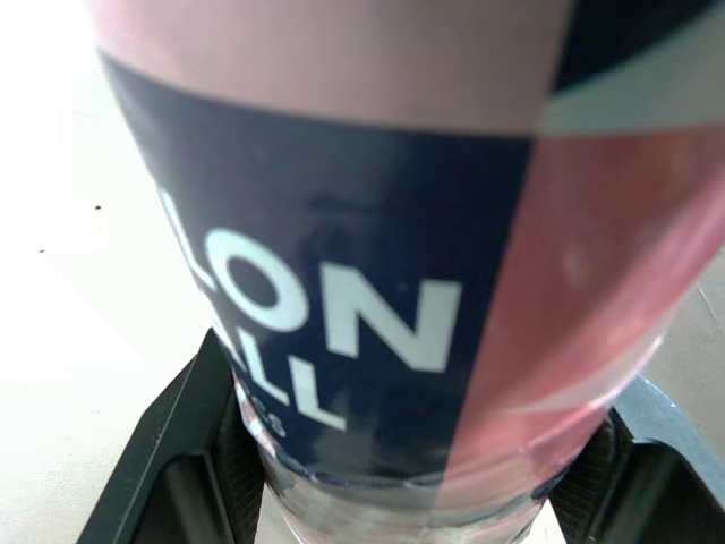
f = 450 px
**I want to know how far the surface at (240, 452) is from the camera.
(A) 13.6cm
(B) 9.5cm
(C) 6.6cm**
(C)

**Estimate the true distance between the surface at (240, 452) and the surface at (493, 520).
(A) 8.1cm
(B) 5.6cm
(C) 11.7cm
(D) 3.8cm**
(D)

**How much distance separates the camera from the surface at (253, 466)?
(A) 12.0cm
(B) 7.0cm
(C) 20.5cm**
(B)

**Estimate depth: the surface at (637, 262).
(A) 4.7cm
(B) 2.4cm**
(A)

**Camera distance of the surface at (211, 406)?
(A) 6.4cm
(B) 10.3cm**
(A)

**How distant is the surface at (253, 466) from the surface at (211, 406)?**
1.4cm

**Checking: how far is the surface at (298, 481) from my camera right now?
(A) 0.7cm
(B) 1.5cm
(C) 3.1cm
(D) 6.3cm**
(D)

